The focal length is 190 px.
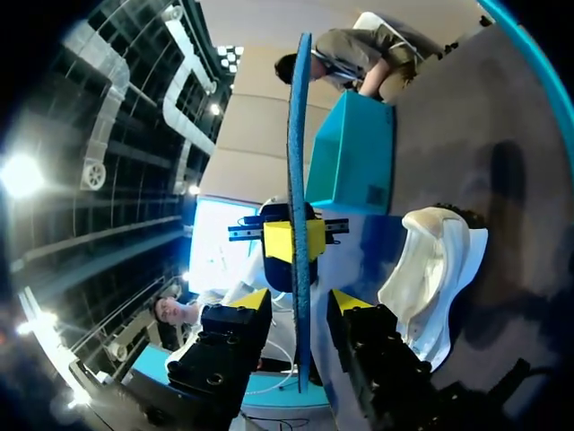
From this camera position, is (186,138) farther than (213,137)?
No

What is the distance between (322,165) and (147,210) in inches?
201.39

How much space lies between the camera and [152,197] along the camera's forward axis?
12.665ft

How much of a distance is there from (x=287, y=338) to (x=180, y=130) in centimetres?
528.7

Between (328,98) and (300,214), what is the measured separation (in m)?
2.636

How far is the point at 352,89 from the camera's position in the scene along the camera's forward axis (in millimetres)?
1042

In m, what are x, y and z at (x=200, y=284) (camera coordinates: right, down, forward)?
(-1.085, 0.691, 1.779)

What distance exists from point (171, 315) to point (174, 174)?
16.318 feet

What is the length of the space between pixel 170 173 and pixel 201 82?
2.783 m

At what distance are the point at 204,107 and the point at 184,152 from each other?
1536 mm

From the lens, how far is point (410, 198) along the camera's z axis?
1.102 feet

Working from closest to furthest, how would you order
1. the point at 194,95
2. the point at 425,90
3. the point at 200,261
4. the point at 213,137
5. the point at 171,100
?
the point at 425,90 < the point at 200,261 < the point at 171,100 < the point at 194,95 < the point at 213,137

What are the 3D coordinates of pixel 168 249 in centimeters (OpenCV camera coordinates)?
(-403.0, 86.6, 472.5)

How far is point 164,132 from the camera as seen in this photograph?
3584 millimetres

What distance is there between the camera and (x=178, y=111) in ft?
11.470

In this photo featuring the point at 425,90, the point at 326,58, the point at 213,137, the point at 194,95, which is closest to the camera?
the point at 425,90

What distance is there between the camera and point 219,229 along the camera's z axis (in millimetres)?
1835

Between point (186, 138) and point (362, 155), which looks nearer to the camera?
point (362, 155)

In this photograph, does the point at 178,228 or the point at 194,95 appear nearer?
the point at 194,95

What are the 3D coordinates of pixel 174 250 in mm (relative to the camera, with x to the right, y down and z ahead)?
(-4007, 933, 5034)

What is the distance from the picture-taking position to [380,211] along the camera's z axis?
411 mm

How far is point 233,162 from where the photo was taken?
207.0cm

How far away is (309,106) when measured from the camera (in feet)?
7.121
